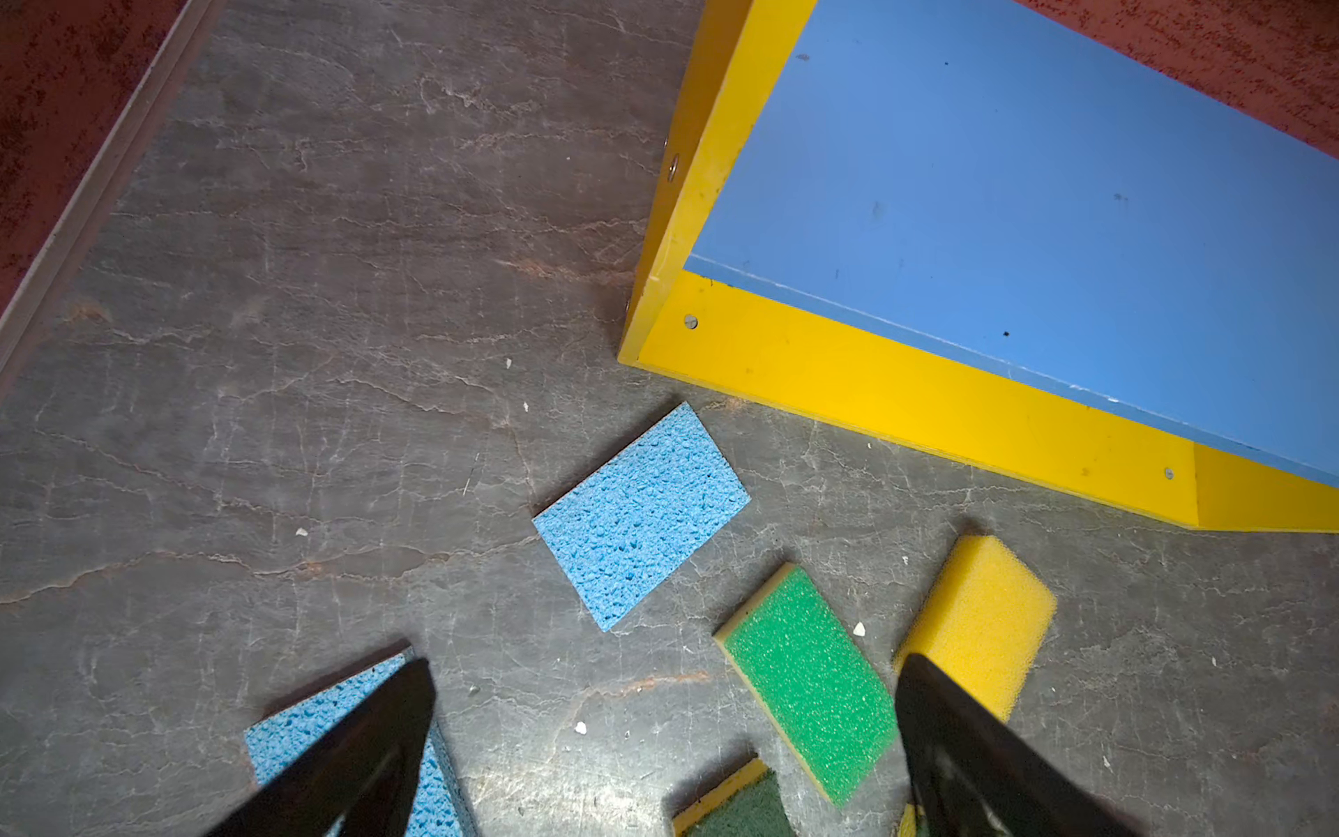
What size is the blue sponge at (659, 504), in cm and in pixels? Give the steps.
Actual size ≈ 11.9 cm
Endpoints: (568, 576), (722, 456)
Apparent size = √((722 − 568)² + (576 − 456)²) = 195 px
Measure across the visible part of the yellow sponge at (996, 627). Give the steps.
Actual size ≈ 7.8 cm
Endpoints: (929, 596), (1038, 647)
Apparent size = √((1038 − 929)² + (647 − 596)²) = 120 px
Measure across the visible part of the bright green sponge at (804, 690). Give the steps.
Actual size ≈ 6.9 cm
Endpoints: (769, 715), (860, 652)
Apparent size = √((860 − 769)² + (715 − 652)²) = 111 px
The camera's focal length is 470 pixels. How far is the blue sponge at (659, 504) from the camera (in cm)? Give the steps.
Depth = focal length × actual size / apparent size = 470 × 11.9 / 195 = 28.7 cm
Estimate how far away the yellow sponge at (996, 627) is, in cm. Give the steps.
Depth = focal length × actual size / apparent size = 470 × 7.8 / 120 = 30.6 cm
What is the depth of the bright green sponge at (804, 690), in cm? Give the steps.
Depth = focal length × actual size / apparent size = 470 × 6.9 / 111 = 29.2 cm
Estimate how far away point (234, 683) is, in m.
0.243
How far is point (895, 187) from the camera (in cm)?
21.6
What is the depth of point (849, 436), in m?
0.350
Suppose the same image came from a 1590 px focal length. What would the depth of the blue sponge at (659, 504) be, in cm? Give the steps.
Depth = focal length × actual size / apparent size = 1590 × 11.9 / 195 = 97.0 cm
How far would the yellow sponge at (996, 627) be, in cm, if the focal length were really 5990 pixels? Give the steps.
Depth = focal length × actual size / apparent size = 5990 × 7.8 / 120 = 389.4 cm
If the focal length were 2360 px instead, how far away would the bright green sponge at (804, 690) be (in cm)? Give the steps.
Depth = focal length × actual size / apparent size = 2360 × 6.9 / 111 = 146.7 cm
